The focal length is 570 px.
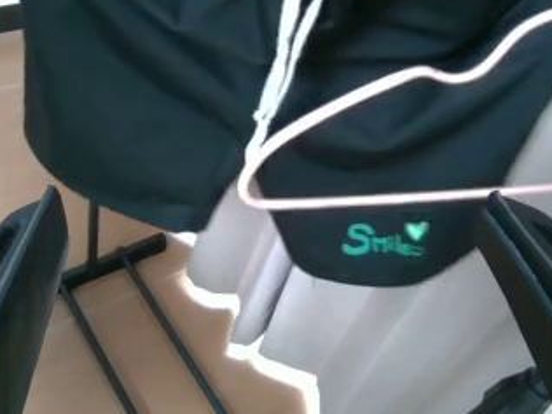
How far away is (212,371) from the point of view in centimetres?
117.0

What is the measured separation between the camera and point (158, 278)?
127.9cm

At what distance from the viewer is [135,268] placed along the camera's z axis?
128.6cm

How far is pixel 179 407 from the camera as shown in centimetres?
110.5

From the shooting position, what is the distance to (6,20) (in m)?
1.761

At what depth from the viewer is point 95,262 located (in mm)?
1269

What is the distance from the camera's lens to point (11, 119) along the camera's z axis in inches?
59.00
